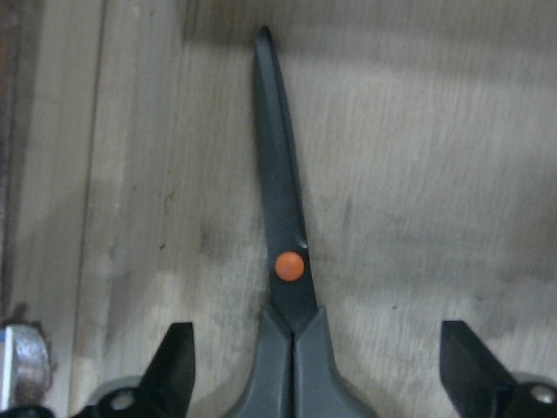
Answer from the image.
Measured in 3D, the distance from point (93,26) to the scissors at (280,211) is 3 in.
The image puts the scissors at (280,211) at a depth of 6 in.
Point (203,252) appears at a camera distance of 6 in.
